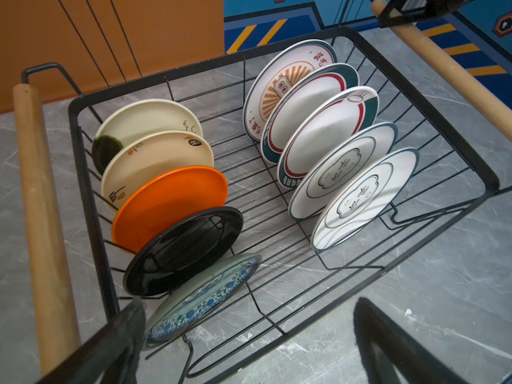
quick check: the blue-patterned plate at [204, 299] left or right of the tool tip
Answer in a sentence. Relative to my fingers, the blue-patterned plate at [204, 299] is on my left.
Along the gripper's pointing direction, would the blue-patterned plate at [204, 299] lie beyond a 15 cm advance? No
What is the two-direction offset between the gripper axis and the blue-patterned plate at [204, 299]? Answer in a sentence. The in-plane displacement from the gripper axis to the blue-patterned plate at [204, 299] amounts to 5.1 cm to the left and 13.0 cm down.
